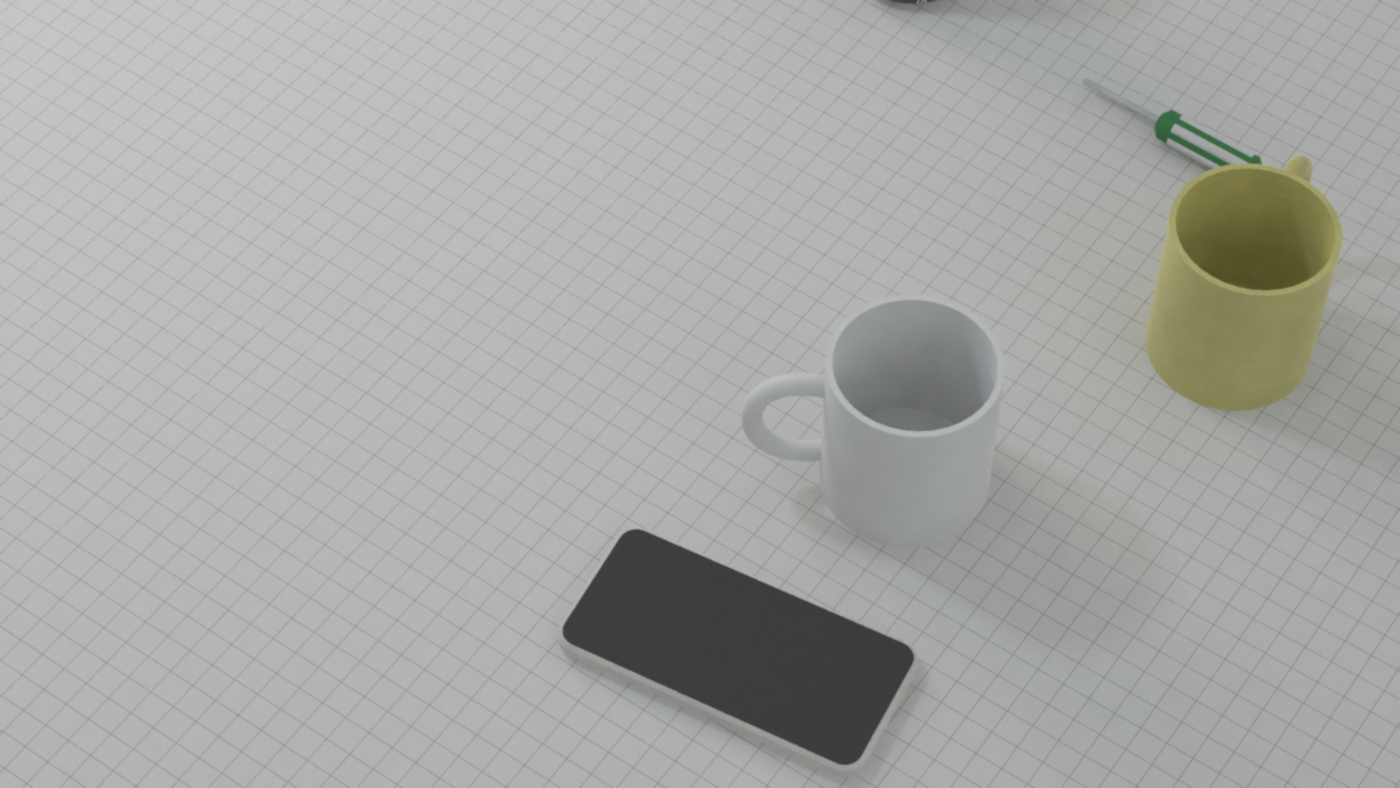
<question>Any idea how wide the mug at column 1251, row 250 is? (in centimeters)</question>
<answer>8 centimeters</answer>
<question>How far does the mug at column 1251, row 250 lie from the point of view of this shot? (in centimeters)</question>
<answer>140 centimeters</answer>
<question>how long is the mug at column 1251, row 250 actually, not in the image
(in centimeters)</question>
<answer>12 centimeters</answer>
